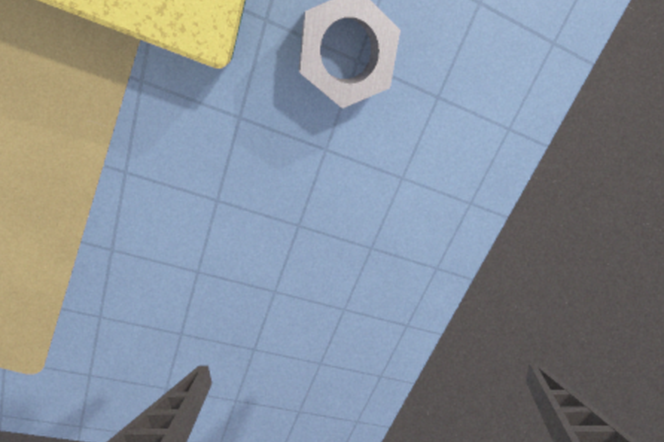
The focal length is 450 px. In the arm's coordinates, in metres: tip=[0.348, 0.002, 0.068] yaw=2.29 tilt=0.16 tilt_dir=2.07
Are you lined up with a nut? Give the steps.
Nut: at (378, 48)
Going straight down, the gripper lands at: (325, 200)
Offset right in the image ≈ 0.024 m
Offset up in the image ≈ 0.071 m
Image right, in the arm's axes = (cos(yaw), sin(yaw)) = (cos(2.29), sin(2.29)) = (-0.659, 0.752)
Image up, in the arm's axes = (-sin(yaw), cos(yaw)) = (-0.752, -0.659)
Move = offset right * image right + offset up * image up = 0.024 * (-0.659, 0.752) + 0.071 * (-0.752, -0.659) = (-0.069, -0.029) m
Target = tip + move = (0.348, 0.002) + (-0.069, -0.029) = (0.279, -0.027) m
Length of the move = sqrt((-0.069)^2 + (-0.029)^2) = 0.075 m
Lined up (within 0.02 m)? 0.075 >= 0.02, so no
